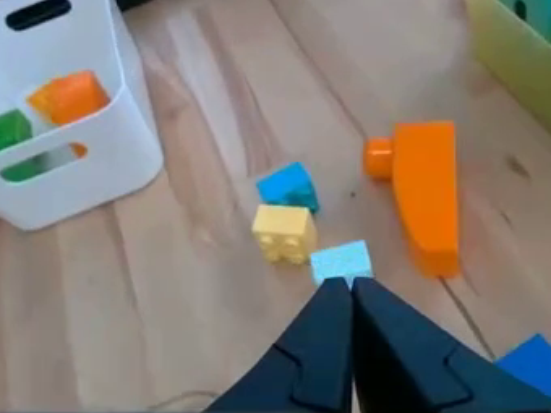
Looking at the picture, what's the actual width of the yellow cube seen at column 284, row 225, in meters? 0.038 m
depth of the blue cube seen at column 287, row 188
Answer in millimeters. 326 mm
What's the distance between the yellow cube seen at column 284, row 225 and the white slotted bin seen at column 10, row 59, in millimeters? 331 mm
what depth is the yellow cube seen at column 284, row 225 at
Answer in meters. 0.311 m
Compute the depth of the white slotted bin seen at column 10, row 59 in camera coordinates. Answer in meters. 0.468 m
